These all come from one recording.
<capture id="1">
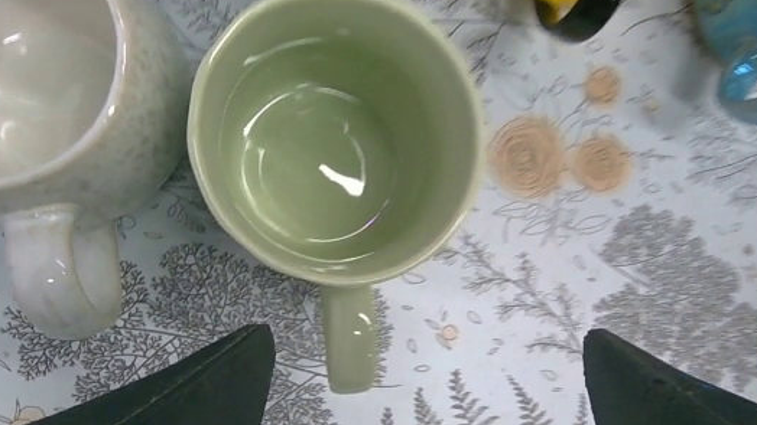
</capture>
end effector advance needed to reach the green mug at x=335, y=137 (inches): 4.8
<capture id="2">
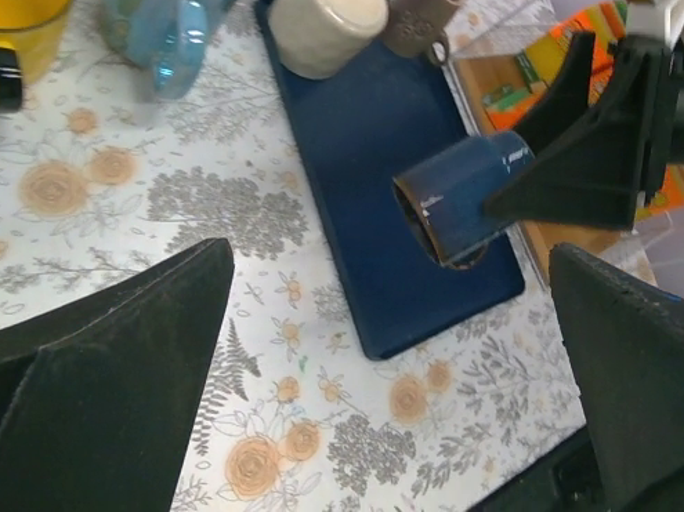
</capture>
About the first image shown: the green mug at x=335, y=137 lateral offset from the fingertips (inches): 1.6 to the left
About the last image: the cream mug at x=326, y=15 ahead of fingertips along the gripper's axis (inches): 12.4
